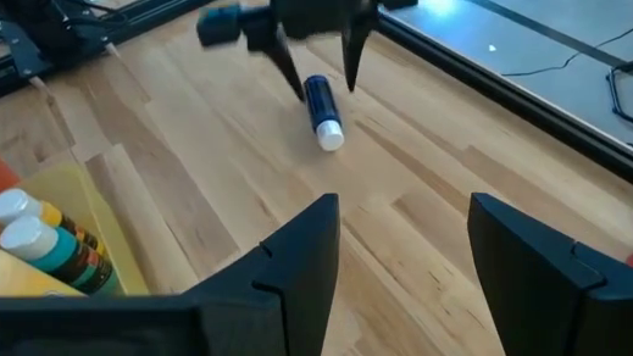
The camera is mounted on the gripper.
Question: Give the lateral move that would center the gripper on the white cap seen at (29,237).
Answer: 25.8 cm to the left

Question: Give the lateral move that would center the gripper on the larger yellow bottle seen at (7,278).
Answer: 22.3 cm to the left

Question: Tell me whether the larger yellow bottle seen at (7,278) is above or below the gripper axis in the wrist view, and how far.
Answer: 10.1 cm down

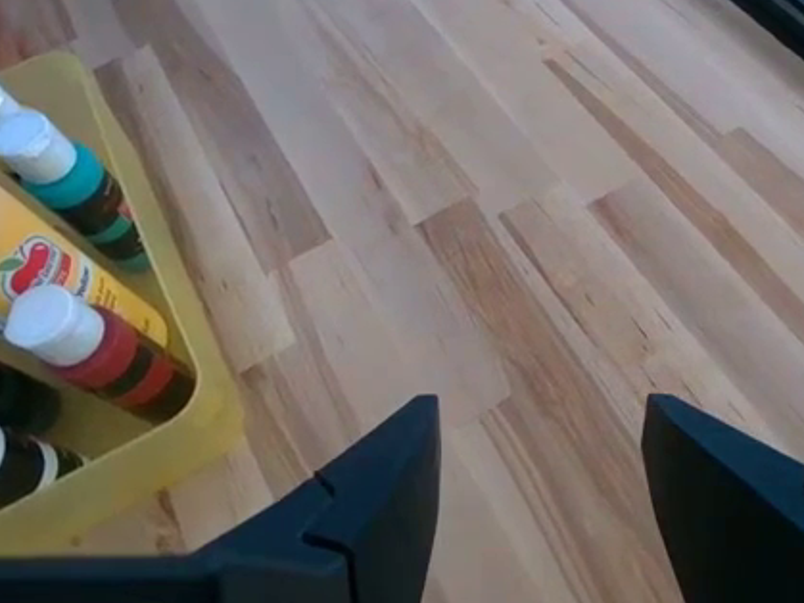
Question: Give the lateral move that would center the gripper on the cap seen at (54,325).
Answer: 17.8 cm to the left

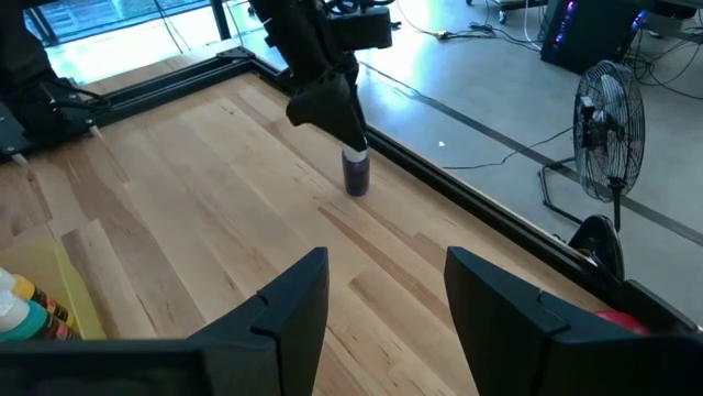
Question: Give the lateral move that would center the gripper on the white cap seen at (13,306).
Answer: 27.5 cm to the left

